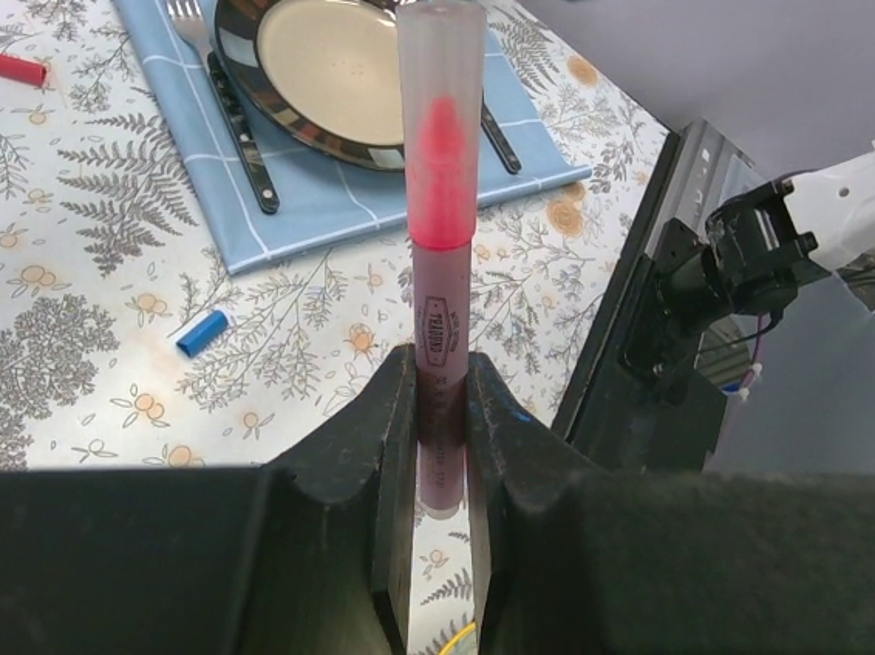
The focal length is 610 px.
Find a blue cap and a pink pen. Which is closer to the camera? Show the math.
Blue cap: at (214, 326), depth ≈ 36.2 cm
Pink pen: at (439, 33), depth ≈ 8.6 cm
Comparison: 8.6 < 36.2
Closer: pink pen
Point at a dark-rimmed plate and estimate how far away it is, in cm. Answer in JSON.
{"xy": [306, 25], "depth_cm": 49.3}
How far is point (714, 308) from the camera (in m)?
0.517
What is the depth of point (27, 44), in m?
0.393
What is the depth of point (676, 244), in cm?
59.9
